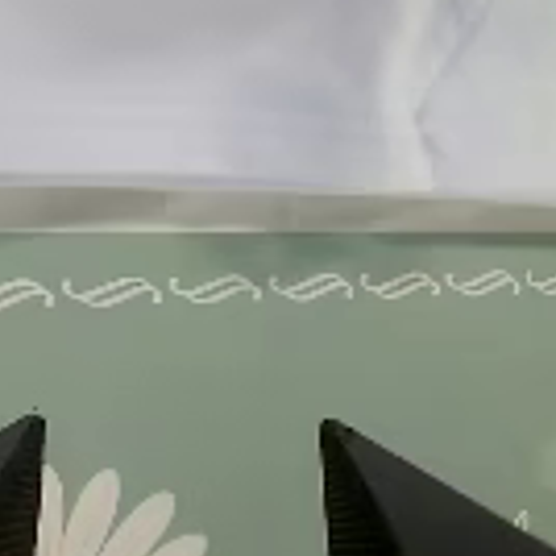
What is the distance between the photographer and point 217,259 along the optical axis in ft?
1.05

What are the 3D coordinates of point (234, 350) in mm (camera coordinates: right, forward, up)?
(-14, 325, -24)

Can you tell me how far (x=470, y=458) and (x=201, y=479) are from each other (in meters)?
0.10

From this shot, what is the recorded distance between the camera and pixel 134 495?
313 millimetres

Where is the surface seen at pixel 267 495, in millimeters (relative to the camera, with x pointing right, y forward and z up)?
(-3, 334, -73)

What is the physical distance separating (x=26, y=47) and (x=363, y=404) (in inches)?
6.39

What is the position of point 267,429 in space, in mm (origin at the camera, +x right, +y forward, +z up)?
(-3, 332, -51)

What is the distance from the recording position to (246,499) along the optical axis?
331 mm

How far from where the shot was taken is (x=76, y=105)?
0.967 ft

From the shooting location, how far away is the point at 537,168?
0.37m

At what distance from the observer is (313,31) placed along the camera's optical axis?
1.073ft

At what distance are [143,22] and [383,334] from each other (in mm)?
132

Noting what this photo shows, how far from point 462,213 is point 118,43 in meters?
0.14

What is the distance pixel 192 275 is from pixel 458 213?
102 millimetres

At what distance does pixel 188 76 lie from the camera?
0.31 m

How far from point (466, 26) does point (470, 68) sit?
1.4 cm

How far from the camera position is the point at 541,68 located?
367mm

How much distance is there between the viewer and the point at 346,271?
34.0 cm
